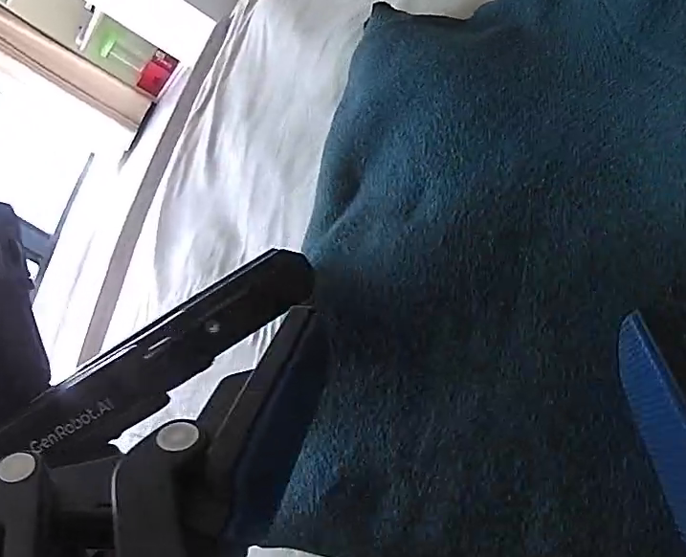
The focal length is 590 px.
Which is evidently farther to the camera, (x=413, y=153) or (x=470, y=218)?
(x=413, y=153)

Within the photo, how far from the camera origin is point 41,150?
2.654 m

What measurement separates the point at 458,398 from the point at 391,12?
0.852 ft

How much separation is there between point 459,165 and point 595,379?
0.105m

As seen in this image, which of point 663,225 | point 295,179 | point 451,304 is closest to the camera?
point 663,225

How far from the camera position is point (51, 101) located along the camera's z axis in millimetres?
2560

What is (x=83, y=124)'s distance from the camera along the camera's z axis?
264.9 cm

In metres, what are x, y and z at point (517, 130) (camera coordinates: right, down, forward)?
(0.064, -0.055, 0.208)

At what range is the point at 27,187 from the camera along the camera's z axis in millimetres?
2599

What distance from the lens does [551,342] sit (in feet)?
0.547

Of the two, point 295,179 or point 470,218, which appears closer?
point 470,218

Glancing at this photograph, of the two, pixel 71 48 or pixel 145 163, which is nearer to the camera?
pixel 145 163

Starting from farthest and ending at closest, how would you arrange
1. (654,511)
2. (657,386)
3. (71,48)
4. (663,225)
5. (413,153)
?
1. (71,48)
2. (413,153)
3. (663,225)
4. (654,511)
5. (657,386)

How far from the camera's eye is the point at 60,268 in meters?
2.479

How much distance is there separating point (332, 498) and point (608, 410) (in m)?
0.110

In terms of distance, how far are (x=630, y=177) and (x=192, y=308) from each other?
15.6cm

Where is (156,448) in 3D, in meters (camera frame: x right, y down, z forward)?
(-0.028, 0.025, 0.082)

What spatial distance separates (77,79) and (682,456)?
9.548ft

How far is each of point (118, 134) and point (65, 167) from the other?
350 mm

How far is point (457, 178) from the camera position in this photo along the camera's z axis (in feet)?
0.724

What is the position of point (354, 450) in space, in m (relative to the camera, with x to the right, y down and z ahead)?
(0.002, 0.064, 0.213)

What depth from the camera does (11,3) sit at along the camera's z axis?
2.342 m

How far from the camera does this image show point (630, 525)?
13.0cm
